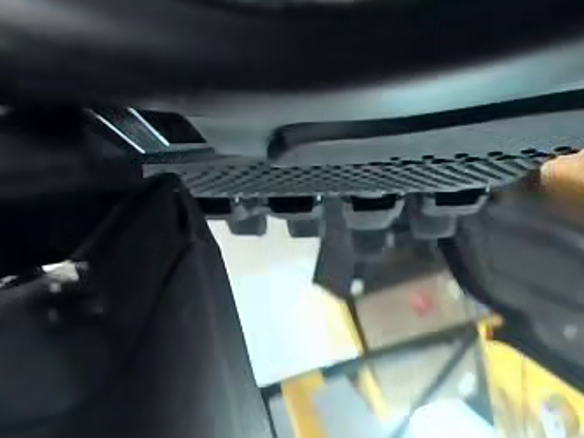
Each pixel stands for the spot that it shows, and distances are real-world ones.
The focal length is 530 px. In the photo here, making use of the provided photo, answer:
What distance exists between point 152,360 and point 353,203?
79mm

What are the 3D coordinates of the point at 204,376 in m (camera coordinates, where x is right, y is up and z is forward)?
(-0.012, -0.021, 0.070)

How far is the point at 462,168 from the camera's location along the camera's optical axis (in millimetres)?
91

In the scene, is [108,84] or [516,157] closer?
[108,84]

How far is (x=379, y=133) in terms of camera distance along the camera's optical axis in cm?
7.1

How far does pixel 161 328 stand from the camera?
0.202ft

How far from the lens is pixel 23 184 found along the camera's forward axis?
0.216 feet

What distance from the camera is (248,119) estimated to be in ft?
0.210

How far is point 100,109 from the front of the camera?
6.5 cm

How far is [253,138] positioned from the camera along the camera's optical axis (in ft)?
0.234

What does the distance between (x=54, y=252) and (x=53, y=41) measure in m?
0.026

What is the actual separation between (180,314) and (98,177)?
20 mm

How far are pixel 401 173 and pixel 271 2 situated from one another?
0.157ft

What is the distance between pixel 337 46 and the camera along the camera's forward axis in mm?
55

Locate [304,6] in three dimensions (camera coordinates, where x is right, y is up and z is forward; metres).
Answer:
(0.001, 0.020, 0.053)

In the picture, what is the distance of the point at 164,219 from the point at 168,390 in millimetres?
23

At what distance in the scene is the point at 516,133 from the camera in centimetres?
7.2

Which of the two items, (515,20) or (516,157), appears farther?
(516,157)

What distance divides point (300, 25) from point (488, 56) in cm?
1.9

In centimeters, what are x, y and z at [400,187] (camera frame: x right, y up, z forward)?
(2.1, 0.6, 10.5)

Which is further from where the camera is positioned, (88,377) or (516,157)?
(516,157)
